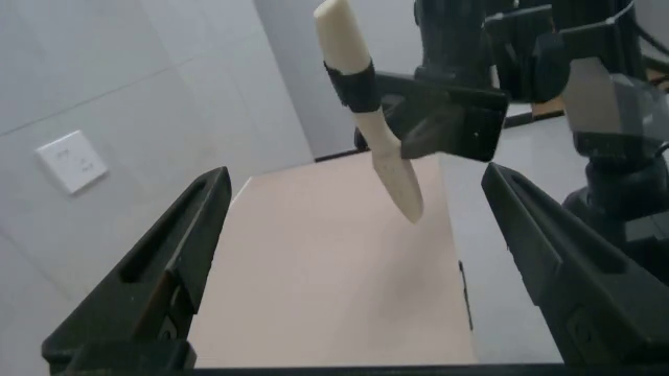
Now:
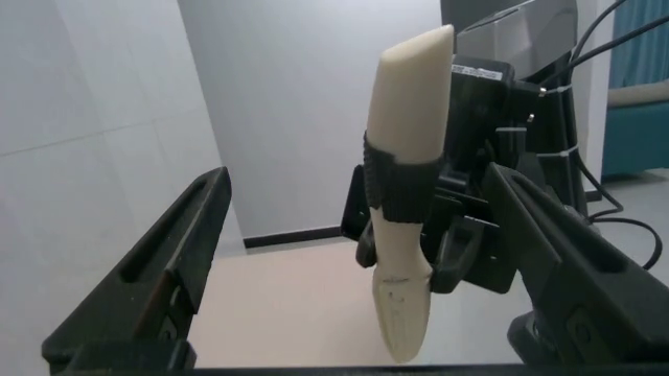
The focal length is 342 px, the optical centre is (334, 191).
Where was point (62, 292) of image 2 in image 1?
hidden
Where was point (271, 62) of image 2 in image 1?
out of view
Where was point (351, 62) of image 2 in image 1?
out of view
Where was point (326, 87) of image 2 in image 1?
out of view
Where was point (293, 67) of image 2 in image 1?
out of view
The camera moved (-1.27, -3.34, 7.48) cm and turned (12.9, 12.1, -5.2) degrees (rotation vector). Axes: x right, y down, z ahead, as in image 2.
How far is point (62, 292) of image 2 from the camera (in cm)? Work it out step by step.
Match in image 1: hidden, so can't triangulate
Depth by eye ≈ 66.4 cm
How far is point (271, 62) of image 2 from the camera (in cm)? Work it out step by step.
Match in image 1: out of view, so can't triangulate
Depth by eye ≈ 143.1 cm
